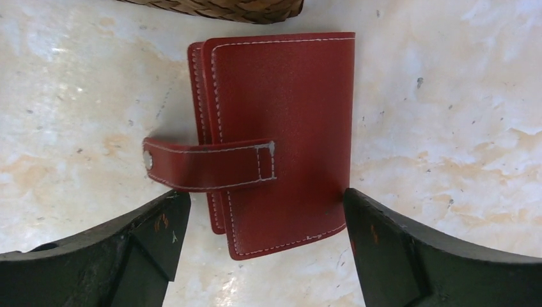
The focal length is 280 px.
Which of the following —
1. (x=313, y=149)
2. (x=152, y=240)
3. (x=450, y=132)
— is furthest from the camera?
(x=450, y=132)

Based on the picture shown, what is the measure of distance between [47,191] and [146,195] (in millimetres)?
52

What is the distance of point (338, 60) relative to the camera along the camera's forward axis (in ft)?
0.400

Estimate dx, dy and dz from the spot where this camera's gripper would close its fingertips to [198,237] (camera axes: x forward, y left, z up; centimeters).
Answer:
(1.9, 4.0, -3.0)

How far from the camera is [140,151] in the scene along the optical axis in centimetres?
14.8

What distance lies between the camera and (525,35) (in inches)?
5.95

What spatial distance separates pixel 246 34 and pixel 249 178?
7.2 cm

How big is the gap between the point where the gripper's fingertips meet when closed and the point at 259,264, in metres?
0.059

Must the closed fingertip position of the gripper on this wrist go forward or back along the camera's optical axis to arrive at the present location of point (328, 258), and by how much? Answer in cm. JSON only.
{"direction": "forward", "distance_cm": 3.4}

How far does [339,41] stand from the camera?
0.393 ft

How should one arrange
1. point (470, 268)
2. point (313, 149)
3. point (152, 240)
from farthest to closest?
1. point (313, 149)
2. point (152, 240)
3. point (470, 268)

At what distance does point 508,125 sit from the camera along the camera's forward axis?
16.7cm

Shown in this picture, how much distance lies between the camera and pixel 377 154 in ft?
0.537

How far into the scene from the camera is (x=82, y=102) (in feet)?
0.452

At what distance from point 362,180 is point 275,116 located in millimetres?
80

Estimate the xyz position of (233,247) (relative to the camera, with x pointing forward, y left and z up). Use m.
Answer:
(0.129, 0.018, -0.043)

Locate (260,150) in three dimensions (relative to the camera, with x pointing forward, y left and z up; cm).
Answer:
(11.7, 0.5, 0.2)

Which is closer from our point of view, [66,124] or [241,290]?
[66,124]

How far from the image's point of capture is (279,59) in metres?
0.112

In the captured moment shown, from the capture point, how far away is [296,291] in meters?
0.189

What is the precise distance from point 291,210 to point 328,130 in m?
0.042

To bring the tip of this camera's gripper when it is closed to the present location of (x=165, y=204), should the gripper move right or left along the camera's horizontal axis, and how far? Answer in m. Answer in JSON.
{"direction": "left", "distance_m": 0.040}

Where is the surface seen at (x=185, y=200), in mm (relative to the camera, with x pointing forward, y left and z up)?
(136, 42, -22)

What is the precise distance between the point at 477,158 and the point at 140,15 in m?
0.207

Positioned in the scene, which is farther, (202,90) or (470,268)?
(202,90)

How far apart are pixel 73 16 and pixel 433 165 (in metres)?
0.209
